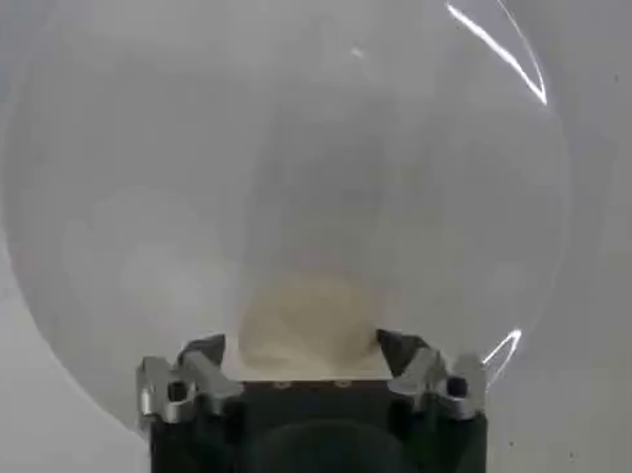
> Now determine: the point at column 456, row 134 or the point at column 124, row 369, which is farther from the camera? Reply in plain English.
Of the point at column 456, row 134 and the point at column 124, row 369, the camera is farther from the point at column 456, row 134.
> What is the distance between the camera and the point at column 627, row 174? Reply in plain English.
The camera is separated from the point at column 627, row 174 by 11.4 inches.
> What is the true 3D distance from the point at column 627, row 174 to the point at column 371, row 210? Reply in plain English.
The segment joining the point at column 627, row 174 and the point at column 371, row 210 has a length of 7.0 inches.
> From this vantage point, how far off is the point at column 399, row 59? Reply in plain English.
The point at column 399, row 59 appears at a camera distance of 10.0 inches.
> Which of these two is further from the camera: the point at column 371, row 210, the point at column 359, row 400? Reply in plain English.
Depth comparison of the point at column 371, row 210 and the point at column 359, row 400: the farther is the point at column 371, row 210.
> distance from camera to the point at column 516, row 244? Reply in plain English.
Judging by eye, the point at column 516, row 244 is 10.2 inches from the camera.
